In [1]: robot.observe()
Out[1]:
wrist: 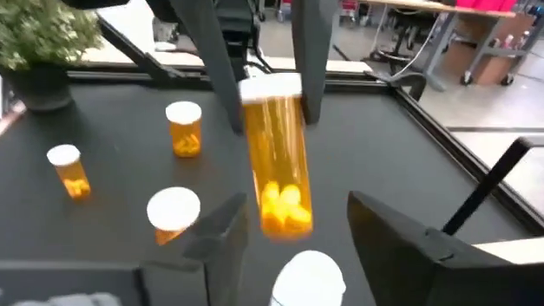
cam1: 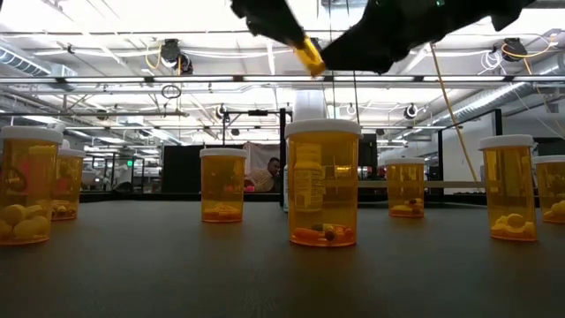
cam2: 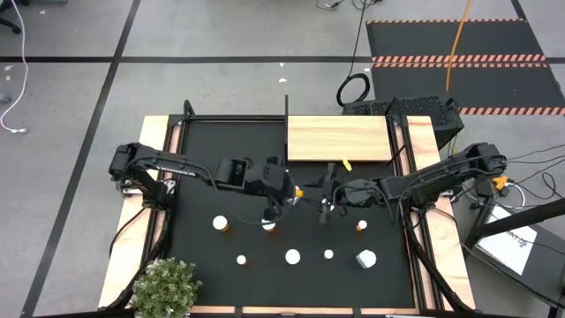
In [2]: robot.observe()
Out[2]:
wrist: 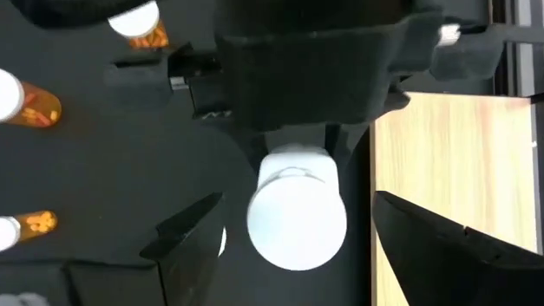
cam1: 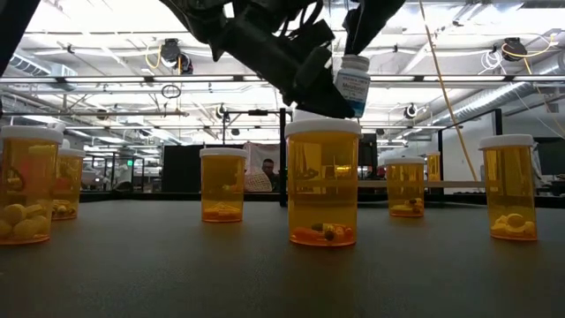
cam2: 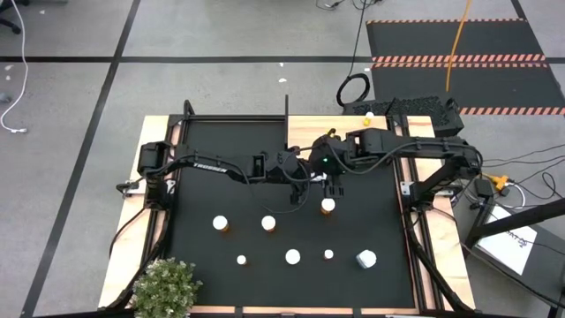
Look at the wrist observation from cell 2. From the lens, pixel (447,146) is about 30.8 centimeters away.
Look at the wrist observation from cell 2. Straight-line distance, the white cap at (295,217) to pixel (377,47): 6.6 centimeters.
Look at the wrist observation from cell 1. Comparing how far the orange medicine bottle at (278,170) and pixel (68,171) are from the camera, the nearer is the orange medicine bottle at (278,170).
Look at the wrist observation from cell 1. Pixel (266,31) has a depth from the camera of 355.3 centimeters.
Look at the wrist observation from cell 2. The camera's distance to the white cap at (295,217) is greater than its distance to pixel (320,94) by 2.8 centimeters.
